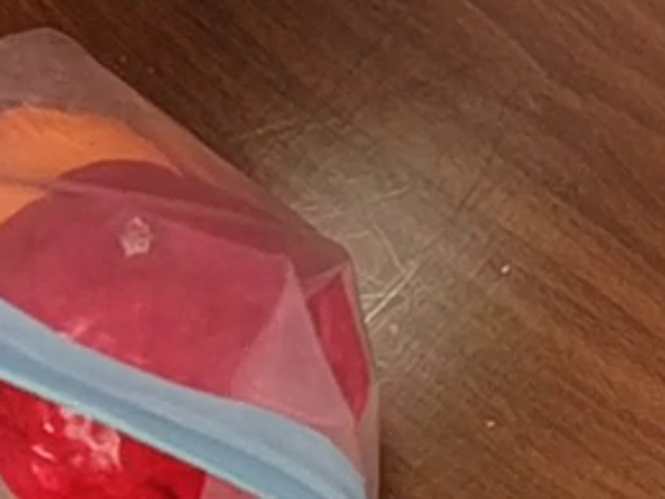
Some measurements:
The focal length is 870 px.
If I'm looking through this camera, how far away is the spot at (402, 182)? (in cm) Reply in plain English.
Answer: The range from the camera to the spot at (402, 182) is 26.0 centimetres.
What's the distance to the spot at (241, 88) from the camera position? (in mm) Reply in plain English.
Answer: In this image, the depth of the spot at (241, 88) is roughly 257 millimetres.
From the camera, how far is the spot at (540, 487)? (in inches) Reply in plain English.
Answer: The estimated depth of the spot at (540, 487) from the camera is 10.3 inches.
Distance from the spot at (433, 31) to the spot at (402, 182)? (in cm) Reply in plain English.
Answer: The estimated distance from the spot at (433, 31) to the spot at (402, 182) is 4.8 centimetres.
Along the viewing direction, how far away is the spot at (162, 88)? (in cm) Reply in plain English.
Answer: Looking through the camera, the spot at (162, 88) is about 25.5 centimetres away.
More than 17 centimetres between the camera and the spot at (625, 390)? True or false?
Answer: true
